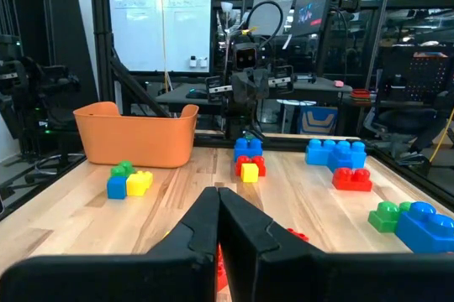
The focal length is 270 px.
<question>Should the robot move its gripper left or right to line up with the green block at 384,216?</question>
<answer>right</answer>
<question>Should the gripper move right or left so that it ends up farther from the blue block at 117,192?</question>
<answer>right</answer>
